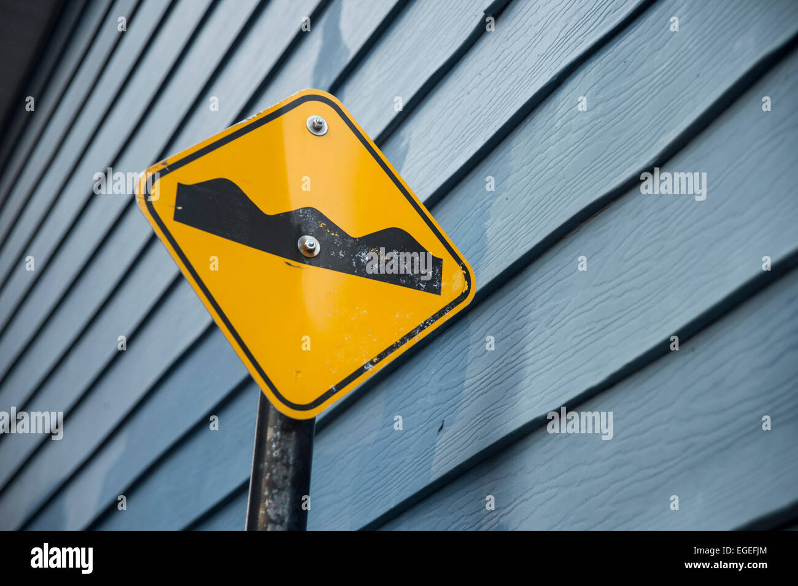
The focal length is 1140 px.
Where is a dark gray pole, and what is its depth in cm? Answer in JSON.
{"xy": [280, 470], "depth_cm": 138.0}
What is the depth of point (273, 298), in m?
1.499
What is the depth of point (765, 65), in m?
1.481
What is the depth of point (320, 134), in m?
1.613
